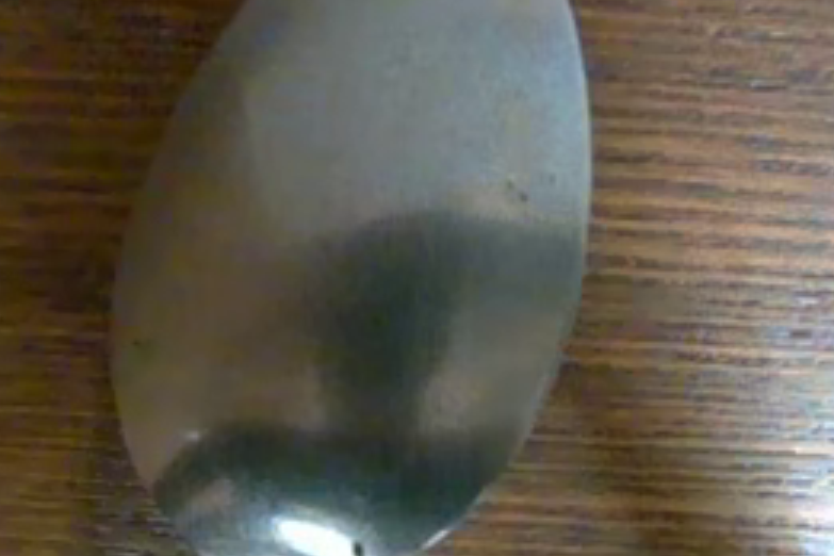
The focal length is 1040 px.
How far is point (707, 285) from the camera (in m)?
0.075
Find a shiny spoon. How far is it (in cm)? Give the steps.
Pixel: (353, 257)
Opposite edges: (113, 340), (484, 488)
Apparent size = √((484 - 113)² + (488 - 340)²) = 399 px
Real size ≈ 2.7 cm
Distance = focal length · real size / apparent size = 1040 · 2.7 / 399 = 7.0 cm
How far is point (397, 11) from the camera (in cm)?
6.2
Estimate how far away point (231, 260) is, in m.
0.066
